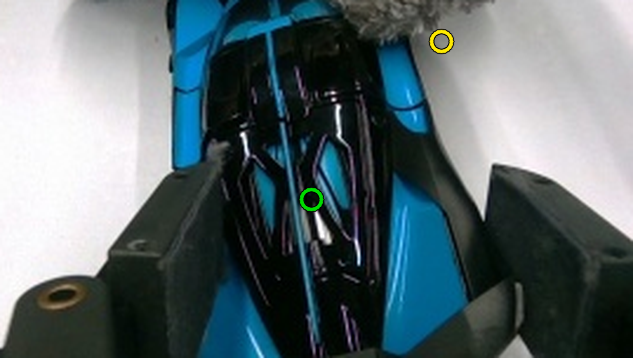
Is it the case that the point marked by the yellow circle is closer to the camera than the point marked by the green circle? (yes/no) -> No.
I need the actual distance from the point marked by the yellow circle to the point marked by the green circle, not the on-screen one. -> About 12.1 centimeters.
